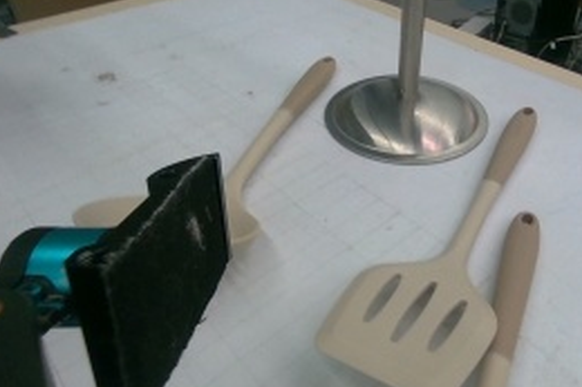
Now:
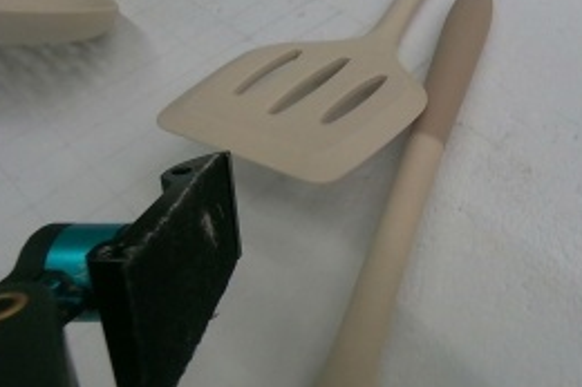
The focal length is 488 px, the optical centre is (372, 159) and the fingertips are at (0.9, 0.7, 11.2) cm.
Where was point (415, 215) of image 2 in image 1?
out of view
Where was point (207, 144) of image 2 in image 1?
[350, 367]
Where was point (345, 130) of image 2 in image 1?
[446, 358]
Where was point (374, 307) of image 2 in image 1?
out of view
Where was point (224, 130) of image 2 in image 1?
[364, 357]
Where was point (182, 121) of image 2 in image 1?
[334, 347]
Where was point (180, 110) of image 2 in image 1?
[330, 337]
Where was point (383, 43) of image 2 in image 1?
[458, 262]
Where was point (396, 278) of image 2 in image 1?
out of view
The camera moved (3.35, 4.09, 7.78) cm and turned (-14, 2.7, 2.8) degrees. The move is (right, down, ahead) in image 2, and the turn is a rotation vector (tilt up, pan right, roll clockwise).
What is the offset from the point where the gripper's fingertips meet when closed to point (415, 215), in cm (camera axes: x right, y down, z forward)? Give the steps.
In image 1: out of view, so can't triangulate
Depth by eye: about 17.1 cm
Right of the camera = (x - centre x) * depth / focal length = (415 - 372) * 17.1 / 488 = 1.5 cm
Down from the camera = (y - centre y) * depth / focal length = (215 - 159) * 17.1 / 488 = 2.0 cm
Offset = (right, down, depth) - fingertips = (1.5, 2.0, 17.1) - (0.9, 0.7, 11.2) = (0.6, 1.3, 5.9) cm
Would closing now pinch that exact spot? no
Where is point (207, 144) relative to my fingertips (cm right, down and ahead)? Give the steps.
In image 1: (350, 367)
Lens distortion: small
Corrected for the turn = (350, 367) rotated by (14, -2.7, -2.8) degrees = (336, 239)
Shift in x = 336 - 207 = 129 px
Pixels from centre = 336 - 372 = -36 px
Depth = (focal length * move right - pixels from centre * move ahead) / shift = (488 * 3.35 - (-36) * 7.78) / 129 = (1634.8 - (-280.08)) / 129 = 1914.88 / 129 = 14.8 cm
Right of the camera = (x - centre x) * depth / focal length = (207 - 372) * 14.8 / 488 = -5.0 cm
Down from the camera = (y - centre y) * depth / focal length = (144 - 159) * 14.8 / 488 = -0.5 cm
Offset = (right, down, depth) - fingertips = (-5.0, -0.5, 14.8) - (0.9, 0.7, 11.2) = (-5.9, -1.2, 3.6) cm
Would closing now pinch that exact spot? no
